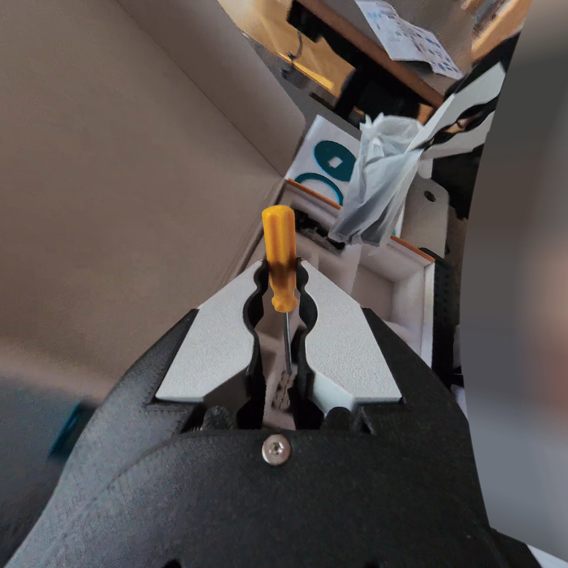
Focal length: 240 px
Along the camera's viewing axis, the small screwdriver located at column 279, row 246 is 0.130 m out.
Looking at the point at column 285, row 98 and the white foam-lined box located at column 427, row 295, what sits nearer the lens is the point at column 285, row 98.
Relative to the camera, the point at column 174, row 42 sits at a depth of 0.259 m.
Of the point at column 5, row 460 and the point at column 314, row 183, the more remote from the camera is the point at column 314, row 183.
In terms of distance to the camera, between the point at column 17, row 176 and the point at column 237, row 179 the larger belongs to the point at column 237, row 179.
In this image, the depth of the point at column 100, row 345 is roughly 0.188 m.
